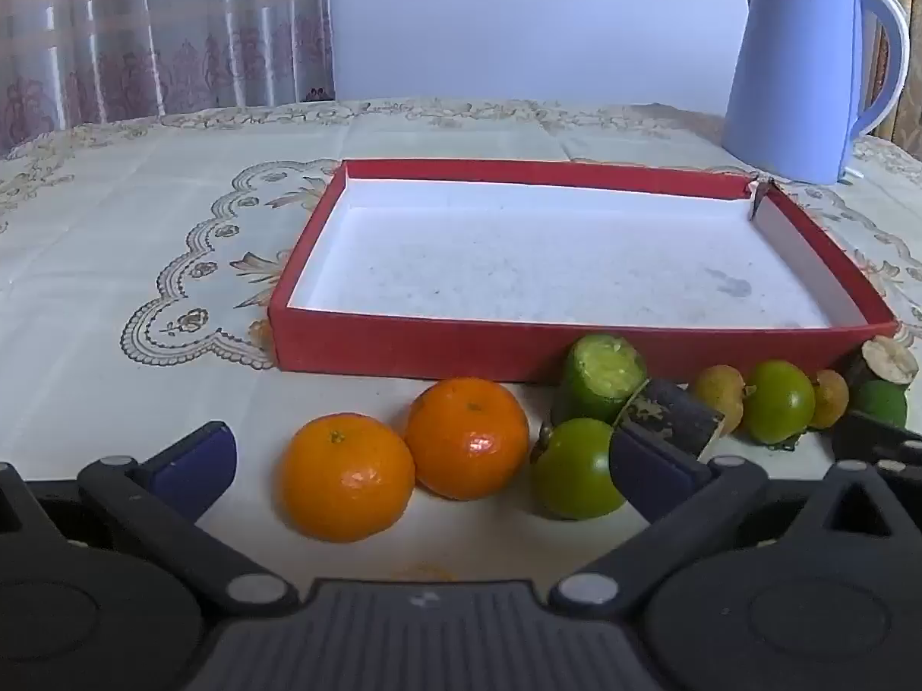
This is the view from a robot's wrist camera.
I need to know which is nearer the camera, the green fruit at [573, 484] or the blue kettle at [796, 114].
The green fruit.

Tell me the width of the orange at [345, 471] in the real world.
Roughly 43 mm.

